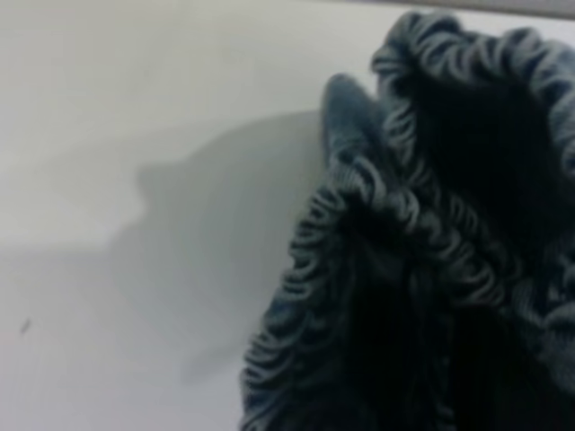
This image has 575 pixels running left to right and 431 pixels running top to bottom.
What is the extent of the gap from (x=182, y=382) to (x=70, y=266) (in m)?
0.07

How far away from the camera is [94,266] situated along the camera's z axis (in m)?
0.25

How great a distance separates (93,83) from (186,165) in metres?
0.06

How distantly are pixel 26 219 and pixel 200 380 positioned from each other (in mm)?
104

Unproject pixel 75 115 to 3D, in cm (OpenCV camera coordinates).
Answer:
(-10.3, -5.0, 26.1)

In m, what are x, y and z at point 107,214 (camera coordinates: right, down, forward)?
(-0.086, -0.004, 0.254)

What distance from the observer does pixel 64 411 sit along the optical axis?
226 millimetres

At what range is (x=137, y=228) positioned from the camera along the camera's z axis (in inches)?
10.14

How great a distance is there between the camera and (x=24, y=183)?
0.804ft

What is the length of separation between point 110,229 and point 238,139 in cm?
8.0

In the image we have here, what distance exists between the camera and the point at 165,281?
10.04 inches

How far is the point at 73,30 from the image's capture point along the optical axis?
272 mm

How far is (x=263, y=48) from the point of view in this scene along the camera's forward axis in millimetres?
310

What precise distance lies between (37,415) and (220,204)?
0.12 meters

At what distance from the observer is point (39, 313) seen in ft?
0.76

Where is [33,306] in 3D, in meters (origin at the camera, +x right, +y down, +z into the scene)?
(-0.109, 0.035, 0.233)

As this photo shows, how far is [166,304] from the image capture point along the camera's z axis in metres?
0.25

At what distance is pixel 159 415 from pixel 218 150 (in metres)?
0.13
